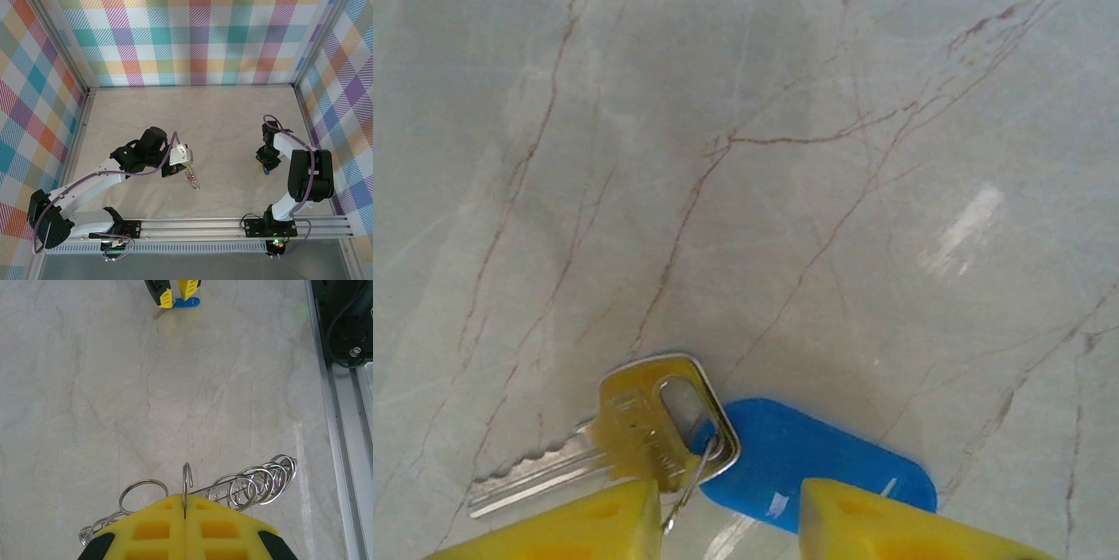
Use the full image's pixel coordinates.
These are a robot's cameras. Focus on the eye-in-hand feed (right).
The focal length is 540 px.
**Is distance camera to the spot at (775, 331) smaller than 1.9 in?
(A) Yes
(B) No**
B

**Please report the distance between the lens and the key seen at (600, 441).
(A) 3.7 in
(B) 7.2 in**
A

**How far does the camera sit from the blue tag seen at (821, 467)?
(A) 5.7 in
(B) 2.6 in
(C) 1.8 in
(D) 3.9 in**
D

**how far away is the key seen at (600, 441) from the blue tag seen at (821, 467)
(A) 0.7 in
(B) 0.5 in
(C) 1.6 in
(D) 1.1 in**
C

**Who's farther from the camera here, the spot at (670, 521) or the spot at (834, 96)?
(A) the spot at (834, 96)
(B) the spot at (670, 521)**
B

**Give me the range from the camera to the spot at (681, 240).
(A) 1.6 in
(B) 0.4 in
(C) 3.3 in
(D) 0.8 in**
C

**How far does the spot at (889, 108) lie from the point of view of this shot?
(A) 6.6 in
(B) 3.2 in**
B

